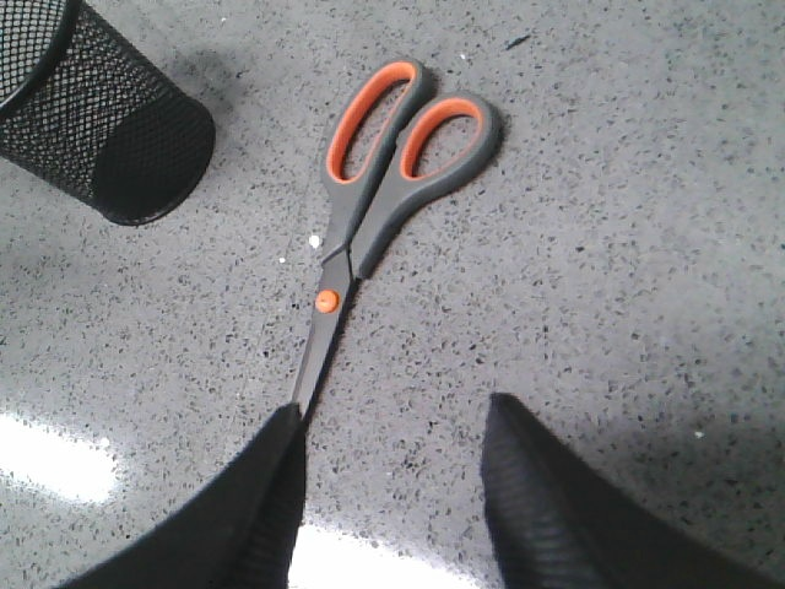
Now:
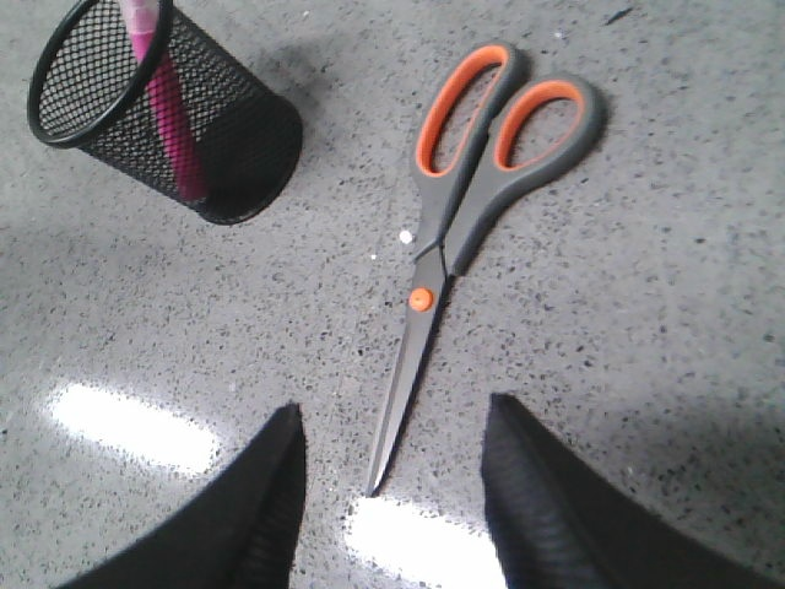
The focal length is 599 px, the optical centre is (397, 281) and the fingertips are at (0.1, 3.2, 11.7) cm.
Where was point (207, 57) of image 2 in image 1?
[116, 54]
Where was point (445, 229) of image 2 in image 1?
[352, 234]
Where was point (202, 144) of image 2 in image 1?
[108, 142]
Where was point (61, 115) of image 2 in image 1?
out of view
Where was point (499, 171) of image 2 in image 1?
[405, 180]
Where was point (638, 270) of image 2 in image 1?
[526, 275]
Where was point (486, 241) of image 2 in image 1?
[391, 246]
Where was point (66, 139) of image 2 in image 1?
out of view
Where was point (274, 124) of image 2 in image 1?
[185, 126]
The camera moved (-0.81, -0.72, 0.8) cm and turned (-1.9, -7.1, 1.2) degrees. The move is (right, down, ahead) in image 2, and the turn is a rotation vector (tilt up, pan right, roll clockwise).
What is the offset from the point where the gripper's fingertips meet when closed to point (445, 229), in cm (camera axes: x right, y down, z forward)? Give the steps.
In image 1: (352, 234)
Lens distortion: small
Corrected for the turn = (352, 234) rotated by (1.9, 7.1, -1.2) degrees = (425, 214)
Shift in x = 425 - 445 = -20 px
Pixels from centre = 425 - 397 = 28 px
Depth = (focal length * move right - pixels from centre * move ahead) / shift = (599 * (-0.81) - 28 * 0.8) / (-20) = (-485.19 - 22.4) / (-20) = -507.59 / (-20) = 25.4 cm
Right of the camera = (x - centre x) * depth / focal length = (445 - 397) * 25.4 / 599 = 2.0 cm
Down from the camera = (y - centre y) * depth / focal length = (229 - 281) * 25.4 / 599 = -2.2 cm
Offset = (right, down, depth) - fingertips = (2.0, -2.2, 25.4) - (0.1, 3.2, 11.7) = (1.9, -5.4, 13.7) cm
Between the fingers? no
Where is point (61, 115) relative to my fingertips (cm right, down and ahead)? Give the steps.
In image 1: out of view, so can't triangulate
Depth by eye: about 28.9 cm
Right of the camera: about -16.0 cm
Down from the camera: about -7.9 cm
Offset = (right, down, depth) - fingertips = (-16.0, -7.9, 28.9) - (0.1, 3.2, 11.7) = (-16.1, -11.1, 17.2) cm
Between the fingers? no
